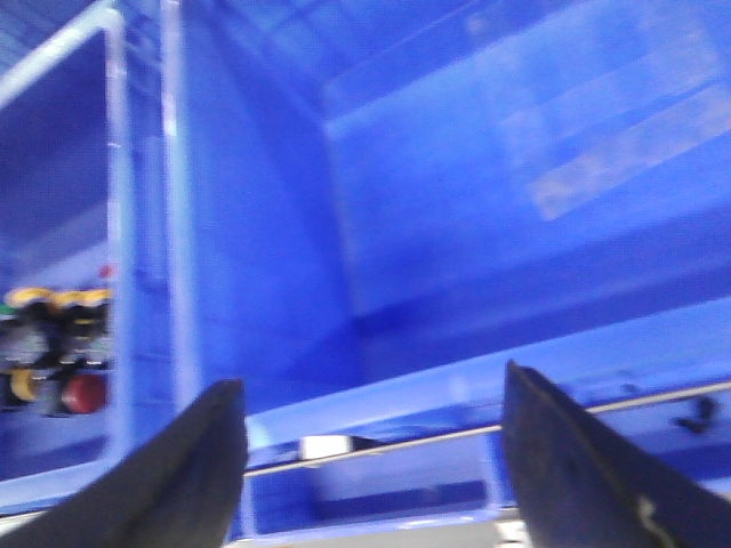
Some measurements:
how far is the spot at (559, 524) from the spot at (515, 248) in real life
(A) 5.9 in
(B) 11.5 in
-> B
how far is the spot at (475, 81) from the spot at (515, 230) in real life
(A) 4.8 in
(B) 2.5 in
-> A
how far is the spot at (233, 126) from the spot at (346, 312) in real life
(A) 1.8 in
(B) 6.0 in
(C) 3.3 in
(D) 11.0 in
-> B
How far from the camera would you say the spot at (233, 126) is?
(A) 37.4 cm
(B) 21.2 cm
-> A
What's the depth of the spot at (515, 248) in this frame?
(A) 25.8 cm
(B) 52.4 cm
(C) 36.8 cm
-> C
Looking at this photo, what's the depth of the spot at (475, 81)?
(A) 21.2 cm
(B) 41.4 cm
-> B
